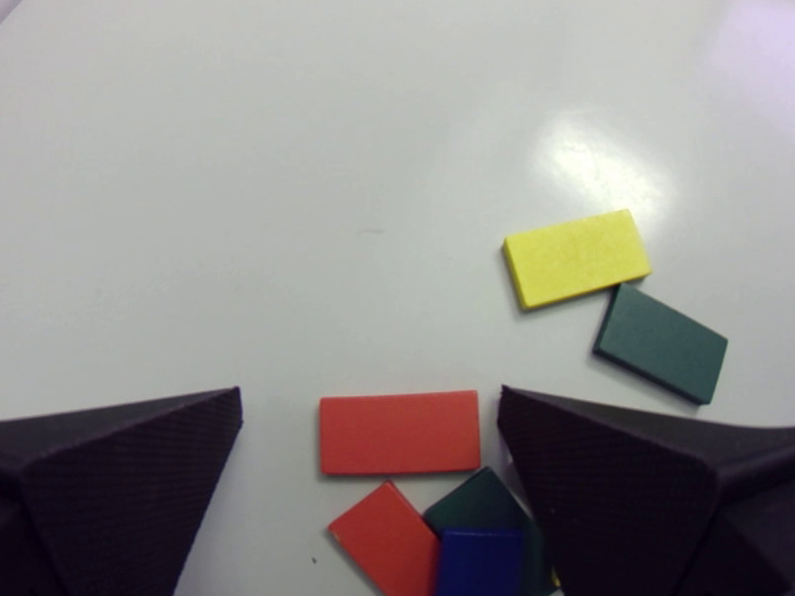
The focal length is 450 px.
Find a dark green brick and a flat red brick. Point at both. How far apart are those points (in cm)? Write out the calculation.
Dark green brick: pixel (486, 503), depth: about 10.4 cm
Flat red brick: pixel (400, 433), depth: about 11.2 cm
Offset across the image: about 2.9 cm
Depth offset = 11.2 - 10.4 = 0.8 cm
Straight-line distance = sqrt(offset across the image^2 + depth offset^2) = sqrt(2.9^2 + 0.8^2) = 3.0 cm
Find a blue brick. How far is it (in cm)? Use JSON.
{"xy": [473, 589], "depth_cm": 9.1}
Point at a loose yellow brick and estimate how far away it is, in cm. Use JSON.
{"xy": [576, 257], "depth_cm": 11.6}
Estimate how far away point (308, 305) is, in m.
0.129
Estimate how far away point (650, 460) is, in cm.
5.2
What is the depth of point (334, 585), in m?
0.105
